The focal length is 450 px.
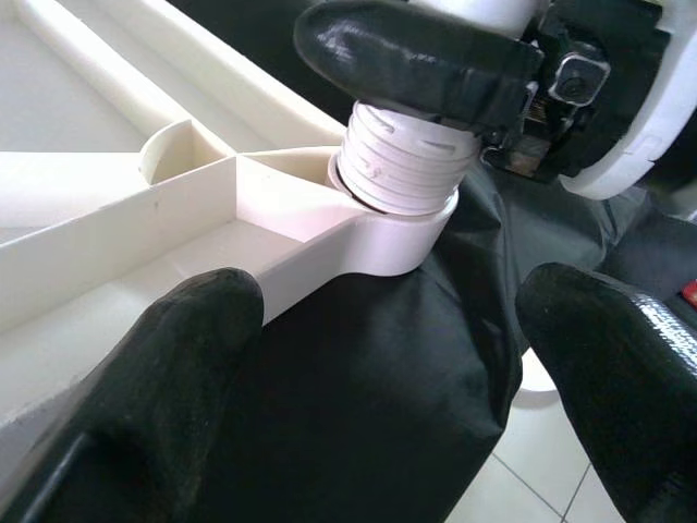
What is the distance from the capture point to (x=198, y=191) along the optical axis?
16.8 cm

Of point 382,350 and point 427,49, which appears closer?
point 427,49

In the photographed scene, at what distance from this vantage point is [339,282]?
21.1 cm

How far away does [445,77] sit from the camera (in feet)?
0.323

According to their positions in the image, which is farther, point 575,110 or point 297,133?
point 297,133

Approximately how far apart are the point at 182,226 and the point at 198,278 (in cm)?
9.4

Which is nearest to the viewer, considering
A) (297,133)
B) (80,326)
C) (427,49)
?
(427,49)

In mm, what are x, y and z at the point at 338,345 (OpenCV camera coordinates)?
(-6, 36, 188)

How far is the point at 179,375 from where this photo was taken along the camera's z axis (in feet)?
0.215

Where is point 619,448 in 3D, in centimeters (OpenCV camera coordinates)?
(4.1, 2.9, 6.7)

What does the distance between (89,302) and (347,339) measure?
0.099 meters

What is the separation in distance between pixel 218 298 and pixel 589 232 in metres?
0.269

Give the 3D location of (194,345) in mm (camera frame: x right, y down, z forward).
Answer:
(-25, 14, 71)

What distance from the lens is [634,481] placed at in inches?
2.56

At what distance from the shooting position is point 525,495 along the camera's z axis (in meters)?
0.812

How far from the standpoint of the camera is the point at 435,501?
0.166 metres

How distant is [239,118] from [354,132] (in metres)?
0.099

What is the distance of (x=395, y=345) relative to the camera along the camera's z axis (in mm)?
193

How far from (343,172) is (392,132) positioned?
0.114 feet

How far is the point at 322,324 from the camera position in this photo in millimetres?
193

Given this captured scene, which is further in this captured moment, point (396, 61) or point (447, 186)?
point (447, 186)

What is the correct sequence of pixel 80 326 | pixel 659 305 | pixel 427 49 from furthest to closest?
pixel 80 326 → pixel 427 49 → pixel 659 305

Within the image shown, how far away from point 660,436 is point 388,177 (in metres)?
0.121
